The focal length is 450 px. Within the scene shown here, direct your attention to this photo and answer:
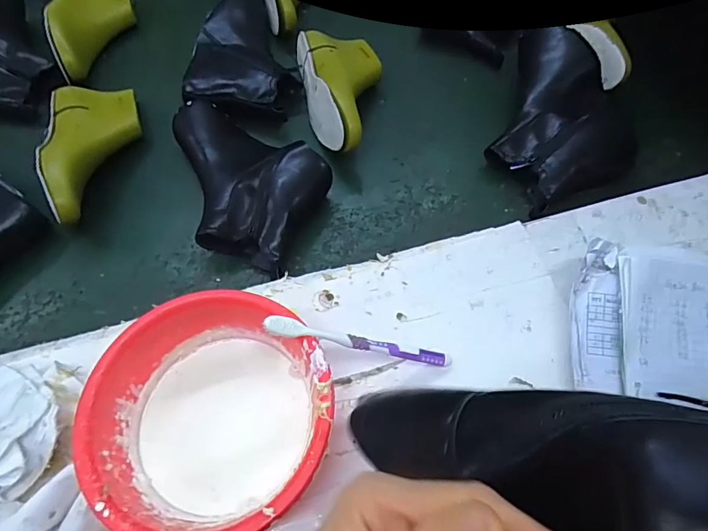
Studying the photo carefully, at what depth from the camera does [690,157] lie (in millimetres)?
581

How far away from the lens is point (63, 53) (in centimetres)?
64.5

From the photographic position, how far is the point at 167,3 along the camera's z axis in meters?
0.798

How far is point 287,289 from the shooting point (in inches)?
18.55

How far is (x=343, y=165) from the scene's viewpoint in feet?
1.978

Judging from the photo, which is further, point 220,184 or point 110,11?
point 110,11

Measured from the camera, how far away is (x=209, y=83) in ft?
2.004

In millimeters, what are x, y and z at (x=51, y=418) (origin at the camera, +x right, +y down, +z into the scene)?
(-248, 125, 365)

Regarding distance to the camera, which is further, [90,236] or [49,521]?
[90,236]

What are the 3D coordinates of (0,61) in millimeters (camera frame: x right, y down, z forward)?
(-522, -301, 658)

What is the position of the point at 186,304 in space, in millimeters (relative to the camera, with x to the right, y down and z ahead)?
(-147, 34, 392)

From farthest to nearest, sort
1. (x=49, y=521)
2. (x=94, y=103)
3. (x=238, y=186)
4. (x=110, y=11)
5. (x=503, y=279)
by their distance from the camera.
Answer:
(x=110, y=11), (x=94, y=103), (x=238, y=186), (x=503, y=279), (x=49, y=521)

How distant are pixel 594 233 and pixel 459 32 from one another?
39.7 cm

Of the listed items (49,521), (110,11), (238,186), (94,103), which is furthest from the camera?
(110,11)

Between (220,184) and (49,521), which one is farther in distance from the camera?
(220,184)

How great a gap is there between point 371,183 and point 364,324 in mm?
214

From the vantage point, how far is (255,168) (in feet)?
1.752

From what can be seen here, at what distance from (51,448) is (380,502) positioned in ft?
1.070

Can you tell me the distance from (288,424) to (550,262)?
321 millimetres

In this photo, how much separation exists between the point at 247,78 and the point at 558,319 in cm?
49.6

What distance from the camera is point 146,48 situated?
0.738 metres

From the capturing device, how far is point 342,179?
0.591 meters

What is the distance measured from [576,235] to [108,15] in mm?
772
